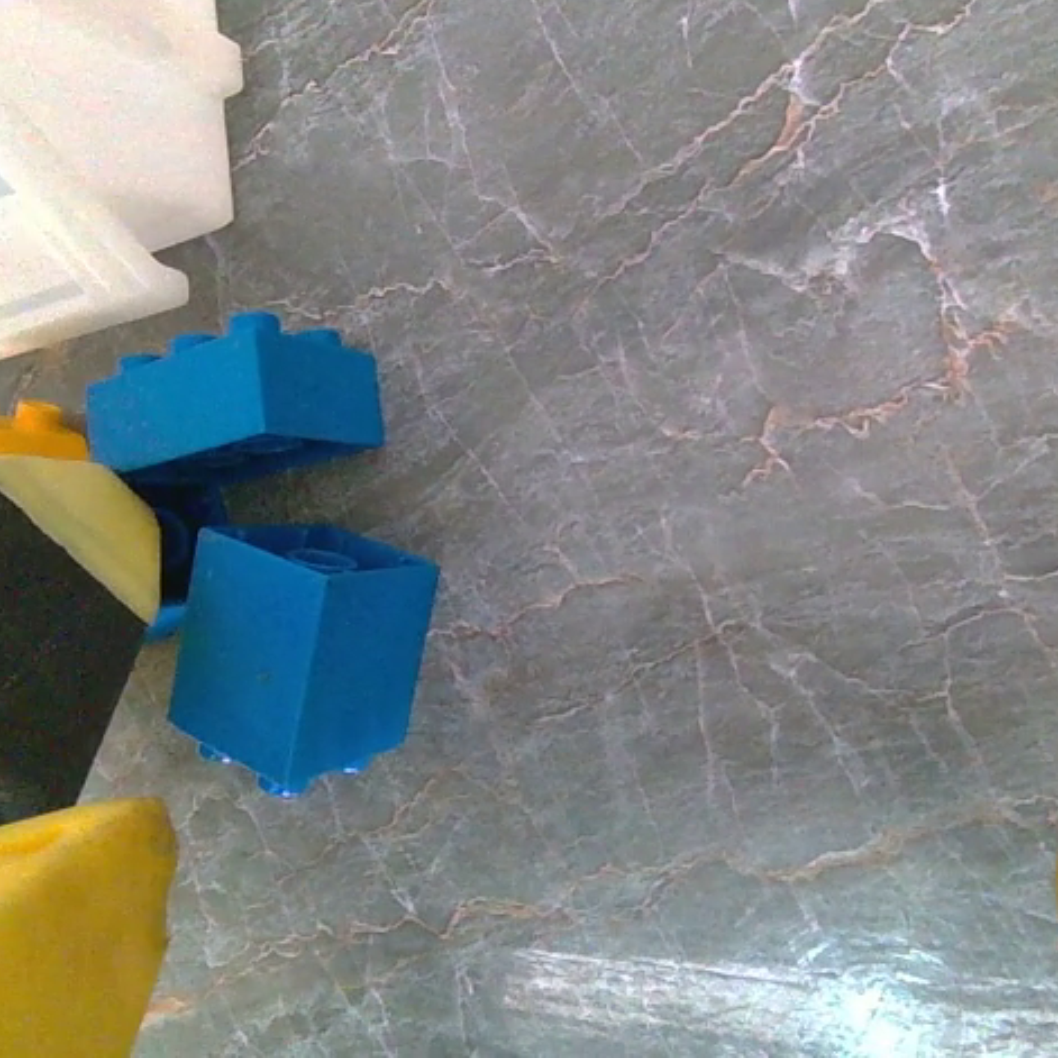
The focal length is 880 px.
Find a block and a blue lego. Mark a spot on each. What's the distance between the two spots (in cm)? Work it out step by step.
Block: pixel (304, 630), depth ~ 14.8 cm
Blue lego: pixel (259, 400), depth ~ 15.3 cm
Gap across the image ~ 4.1 cm
Depth gap = 15.3 - 14.8 = 0.5 cm
Straight-line distance = sqrt(gap across the image**2 + depth gap**2) = sqrt(4.1**2 + 0.5**2) = 4.1 cm
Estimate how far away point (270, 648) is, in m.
0.151
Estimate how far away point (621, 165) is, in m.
0.156
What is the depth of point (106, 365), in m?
0.218
